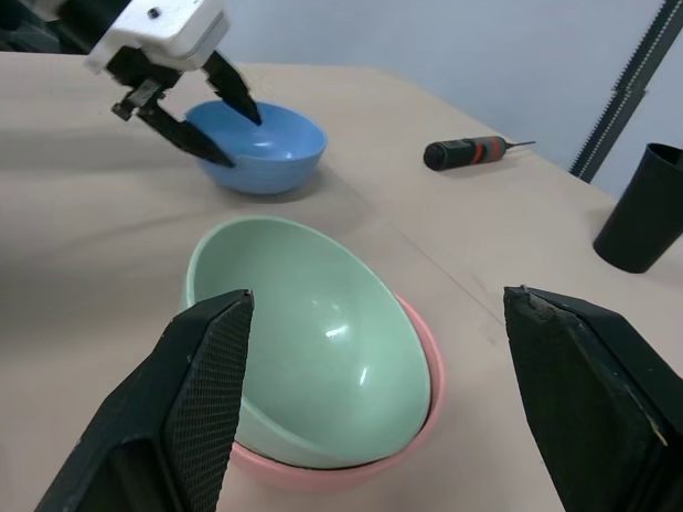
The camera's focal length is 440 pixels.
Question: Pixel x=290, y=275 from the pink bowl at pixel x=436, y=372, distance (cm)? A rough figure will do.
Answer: 10

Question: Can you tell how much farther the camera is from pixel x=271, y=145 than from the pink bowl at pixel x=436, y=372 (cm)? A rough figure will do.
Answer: 23

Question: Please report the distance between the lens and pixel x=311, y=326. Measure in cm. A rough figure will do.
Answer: 26

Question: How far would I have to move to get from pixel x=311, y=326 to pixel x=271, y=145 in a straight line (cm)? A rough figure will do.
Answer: 27

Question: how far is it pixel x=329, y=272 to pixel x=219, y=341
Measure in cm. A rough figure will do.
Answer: 19

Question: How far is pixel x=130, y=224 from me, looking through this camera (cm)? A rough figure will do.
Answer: 34

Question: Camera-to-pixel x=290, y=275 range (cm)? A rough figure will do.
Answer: 26

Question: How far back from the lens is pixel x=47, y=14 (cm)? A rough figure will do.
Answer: 26

